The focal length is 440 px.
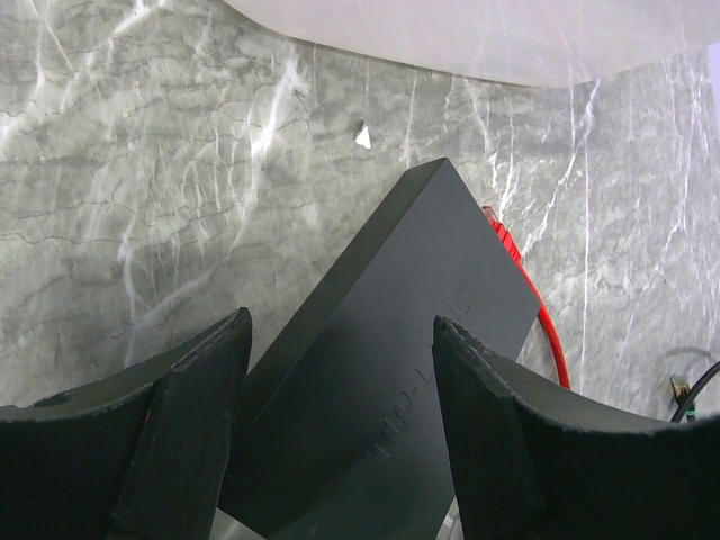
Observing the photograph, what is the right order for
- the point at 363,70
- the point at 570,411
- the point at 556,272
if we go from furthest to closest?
the point at 556,272 > the point at 363,70 > the point at 570,411

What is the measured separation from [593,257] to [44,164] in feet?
1.097

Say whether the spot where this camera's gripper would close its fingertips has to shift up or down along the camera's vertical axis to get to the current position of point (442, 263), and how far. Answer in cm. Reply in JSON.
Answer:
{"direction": "up", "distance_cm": 2.1}

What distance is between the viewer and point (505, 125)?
267 millimetres

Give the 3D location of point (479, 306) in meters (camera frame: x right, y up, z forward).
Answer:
(0.053, -0.015, 0.193)

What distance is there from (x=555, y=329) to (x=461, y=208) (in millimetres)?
138

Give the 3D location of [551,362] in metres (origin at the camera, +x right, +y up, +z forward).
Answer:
(0.125, -0.058, 0.282)

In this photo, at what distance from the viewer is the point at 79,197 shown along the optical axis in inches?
5.10

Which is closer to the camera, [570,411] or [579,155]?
[570,411]

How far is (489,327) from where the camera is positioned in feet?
0.641

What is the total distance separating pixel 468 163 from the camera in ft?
0.795

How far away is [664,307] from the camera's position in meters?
0.407

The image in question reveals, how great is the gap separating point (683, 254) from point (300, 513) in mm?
480

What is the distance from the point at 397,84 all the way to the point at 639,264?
0.958ft

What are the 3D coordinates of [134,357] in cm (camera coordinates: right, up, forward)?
(-7.0, -2.6, 13.6)

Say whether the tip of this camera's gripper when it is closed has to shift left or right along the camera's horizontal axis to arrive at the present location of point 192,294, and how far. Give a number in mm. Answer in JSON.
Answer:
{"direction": "left", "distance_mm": 50}

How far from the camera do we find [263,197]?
166mm

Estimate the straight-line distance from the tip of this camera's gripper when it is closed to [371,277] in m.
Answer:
0.022

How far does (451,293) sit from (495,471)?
10.5cm

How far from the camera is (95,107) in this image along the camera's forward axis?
133mm

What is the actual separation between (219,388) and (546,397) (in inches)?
3.13

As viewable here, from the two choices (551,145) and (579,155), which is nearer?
(551,145)

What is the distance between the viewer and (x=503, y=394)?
0.082m

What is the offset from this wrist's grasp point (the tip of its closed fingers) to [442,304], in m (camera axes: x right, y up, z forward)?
(0.040, 0.005, 0.029)

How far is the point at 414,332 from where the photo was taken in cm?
16.8

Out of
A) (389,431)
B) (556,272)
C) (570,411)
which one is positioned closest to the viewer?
(570,411)

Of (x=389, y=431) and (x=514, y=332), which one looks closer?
(x=389, y=431)
